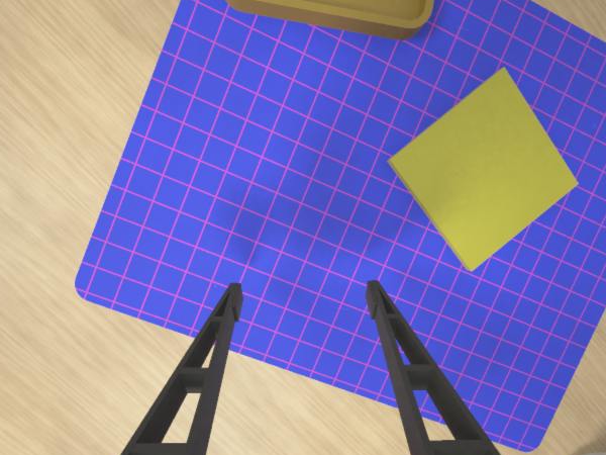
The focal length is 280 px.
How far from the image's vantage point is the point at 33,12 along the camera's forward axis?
156 millimetres

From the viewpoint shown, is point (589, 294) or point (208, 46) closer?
point (208, 46)

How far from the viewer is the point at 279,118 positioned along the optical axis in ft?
0.569

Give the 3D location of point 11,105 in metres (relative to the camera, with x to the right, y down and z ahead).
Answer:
(-0.166, -0.069, 0.159)

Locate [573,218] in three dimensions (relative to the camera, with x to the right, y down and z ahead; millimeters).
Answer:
(187, -6, 200)

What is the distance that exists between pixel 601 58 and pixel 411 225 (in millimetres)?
168

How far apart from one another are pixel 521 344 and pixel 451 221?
0.107 m

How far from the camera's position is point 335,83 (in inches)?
6.88

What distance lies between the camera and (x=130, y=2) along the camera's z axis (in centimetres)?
16.0

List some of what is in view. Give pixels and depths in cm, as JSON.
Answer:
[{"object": "tile", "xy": [484, 170], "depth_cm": 18.4}]

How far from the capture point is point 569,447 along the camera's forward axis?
8.58 inches

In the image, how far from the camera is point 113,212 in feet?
0.554

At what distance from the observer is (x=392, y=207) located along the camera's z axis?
18.6 cm

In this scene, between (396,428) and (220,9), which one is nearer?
(220,9)

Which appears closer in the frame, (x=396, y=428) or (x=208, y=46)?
(x=208, y=46)

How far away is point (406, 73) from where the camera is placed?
179 millimetres

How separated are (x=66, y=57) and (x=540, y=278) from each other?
0.332 meters

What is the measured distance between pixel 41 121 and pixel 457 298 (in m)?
0.281
